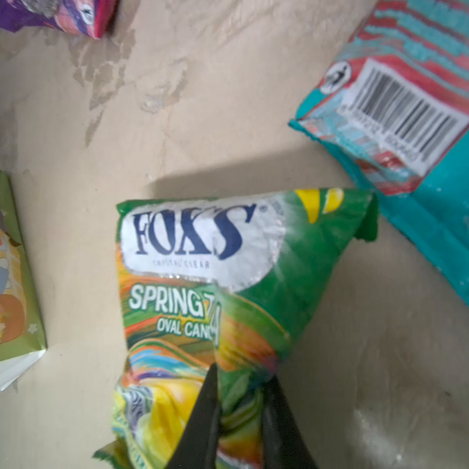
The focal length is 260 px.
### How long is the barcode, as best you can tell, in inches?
Approx. 1.3 inches

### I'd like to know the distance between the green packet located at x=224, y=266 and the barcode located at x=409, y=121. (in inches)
Approx. 2.8 inches

